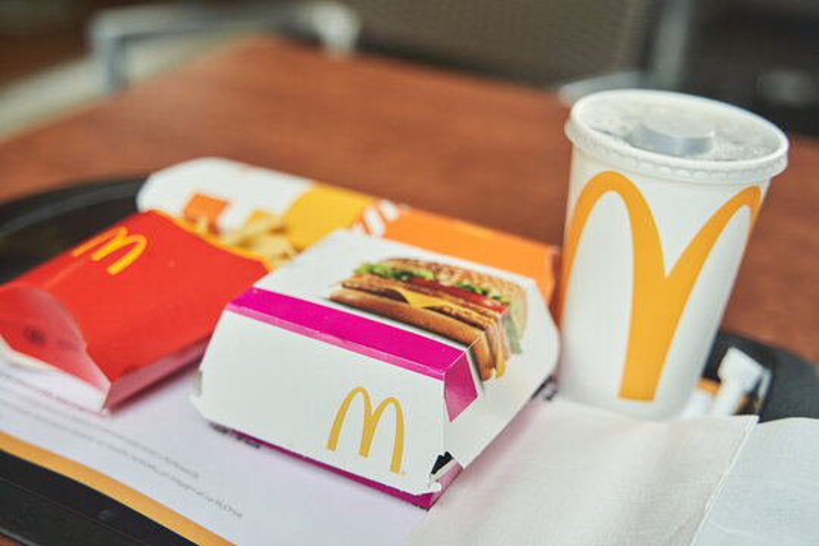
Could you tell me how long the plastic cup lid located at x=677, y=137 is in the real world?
9 cm
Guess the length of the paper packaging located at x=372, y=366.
14 cm
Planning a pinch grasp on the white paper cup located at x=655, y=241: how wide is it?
7 cm
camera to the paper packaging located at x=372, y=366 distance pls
42 cm
